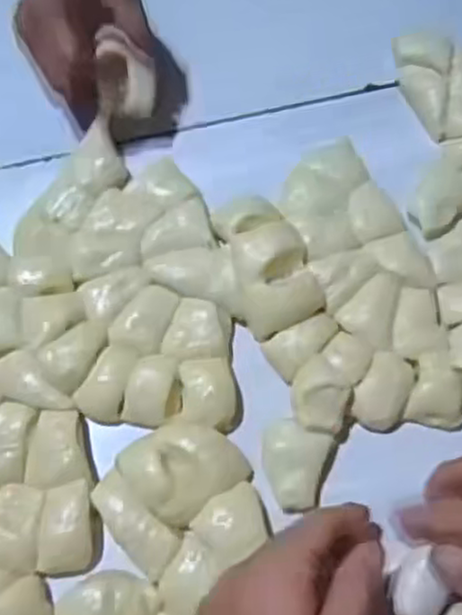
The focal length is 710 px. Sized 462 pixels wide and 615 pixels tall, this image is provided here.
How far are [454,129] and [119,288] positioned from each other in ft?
0.833

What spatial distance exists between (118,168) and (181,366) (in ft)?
0.482

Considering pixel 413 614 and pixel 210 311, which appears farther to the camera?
pixel 210 311

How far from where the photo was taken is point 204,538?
396mm

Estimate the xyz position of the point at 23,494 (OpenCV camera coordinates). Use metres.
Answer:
(-0.116, 0.104, 0.413)

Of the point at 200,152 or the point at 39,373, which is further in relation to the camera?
the point at 200,152

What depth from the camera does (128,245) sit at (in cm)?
46.0

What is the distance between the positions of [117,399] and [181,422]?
41 mm

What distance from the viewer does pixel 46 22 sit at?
0.430 metres

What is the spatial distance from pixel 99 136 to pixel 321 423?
24.3 centimetres

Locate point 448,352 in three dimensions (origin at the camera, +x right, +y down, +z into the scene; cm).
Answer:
(13.1, 2.7, 42.4)

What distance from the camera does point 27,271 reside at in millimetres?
450

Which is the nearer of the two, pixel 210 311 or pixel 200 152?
pixel 210 311

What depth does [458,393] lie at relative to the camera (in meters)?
0.418

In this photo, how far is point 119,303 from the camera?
1.466 feet

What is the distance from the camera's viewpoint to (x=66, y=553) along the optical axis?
0.403m

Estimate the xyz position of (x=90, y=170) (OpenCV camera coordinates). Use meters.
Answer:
(-0.095, -0.093, 0.475)

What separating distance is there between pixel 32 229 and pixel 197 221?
0.108m

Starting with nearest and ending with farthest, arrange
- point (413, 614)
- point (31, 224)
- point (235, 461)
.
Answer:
1. point (413, 614)
2. point (235, 461)
3. point (31, 224)

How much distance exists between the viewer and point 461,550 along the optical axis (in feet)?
1.161

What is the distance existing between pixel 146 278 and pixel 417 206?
18.9 cm

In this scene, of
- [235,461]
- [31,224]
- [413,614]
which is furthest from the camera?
[31,224]

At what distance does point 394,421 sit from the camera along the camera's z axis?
42.3cm
